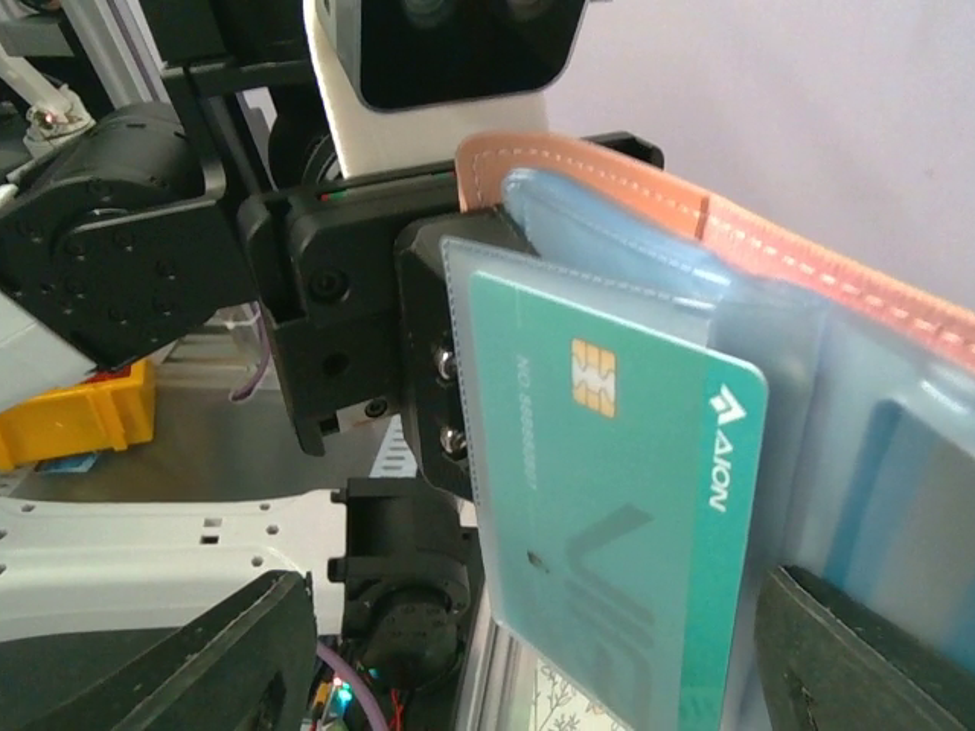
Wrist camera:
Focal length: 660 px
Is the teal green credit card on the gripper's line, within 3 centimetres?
Yes
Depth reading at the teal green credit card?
9.9 centimetres
